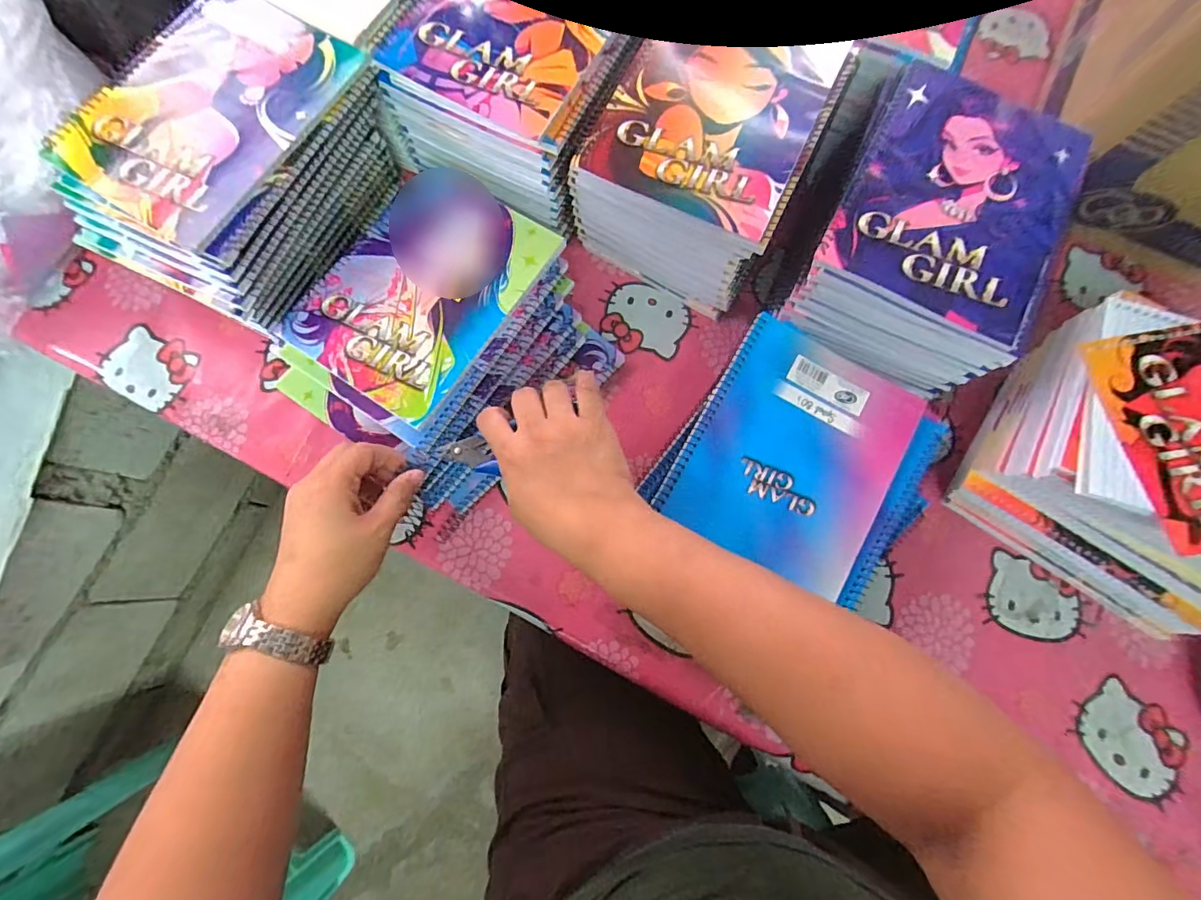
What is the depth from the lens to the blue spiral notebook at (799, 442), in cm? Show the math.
Edges: (703, 404), (884, 505)
Real span across the line of sight: about 16.1 cm
Apparent span = sqrt((884 - 703)^2 + (505 - 404)^2) = 207 px
Focal length: about 500 px
Depth = focal length * real span / apparent span = 500 * 16.1 / 207 = 38.9 cm
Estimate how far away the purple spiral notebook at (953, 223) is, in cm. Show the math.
Edges: (1008, 100), (915, 304)
Real span across the line of sight: about 16.4 cm
Apparent span = sqrt((1008 - 915)^2 + (304 - 100)^2) = 224 px
Depth = focal length * real span / apparent span = 500 * 16.4 / 224 = 36.6 cm
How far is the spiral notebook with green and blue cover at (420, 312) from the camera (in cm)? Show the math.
Edges: (490, 191), (339, 379)
Real span across the line of sight: about 19.7 cm
Apparent span = sqrt((490 - 339)^2 + (379 - 191)^2) = 241 px
Depth = focal length * real span / apparent span = 500 * 19.7 / 241 = 40.9 cm
